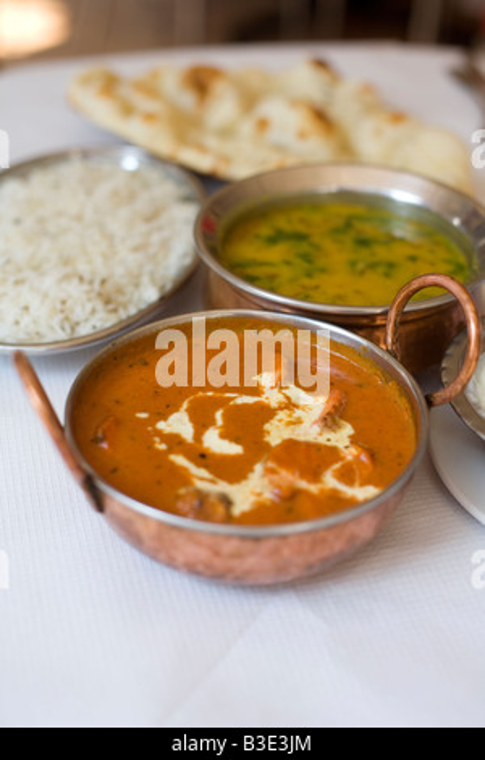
Prompt: Range to the naan bread, in metres?
Response: 0.744 m

